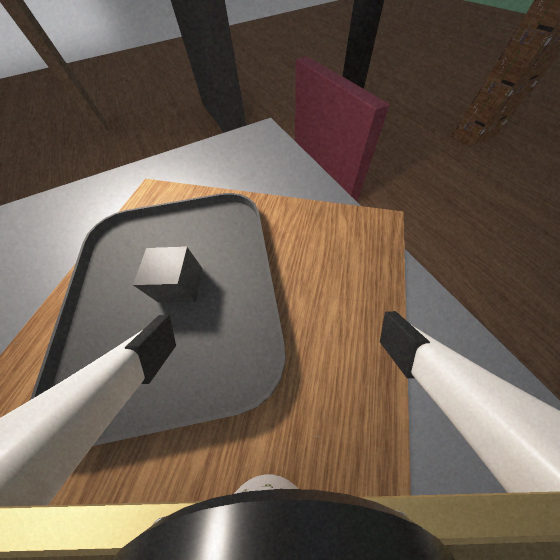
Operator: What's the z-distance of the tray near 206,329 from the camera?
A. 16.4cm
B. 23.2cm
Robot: B
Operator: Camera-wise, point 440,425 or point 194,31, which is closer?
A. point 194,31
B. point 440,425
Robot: B
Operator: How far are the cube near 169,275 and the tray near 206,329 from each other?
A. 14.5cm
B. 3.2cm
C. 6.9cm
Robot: C
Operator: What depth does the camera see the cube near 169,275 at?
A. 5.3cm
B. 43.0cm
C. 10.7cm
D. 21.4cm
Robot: D
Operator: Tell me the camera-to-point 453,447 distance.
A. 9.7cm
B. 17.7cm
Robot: B
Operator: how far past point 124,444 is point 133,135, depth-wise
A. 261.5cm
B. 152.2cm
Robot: B
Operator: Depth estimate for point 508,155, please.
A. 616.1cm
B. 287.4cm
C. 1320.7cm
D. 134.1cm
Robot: D
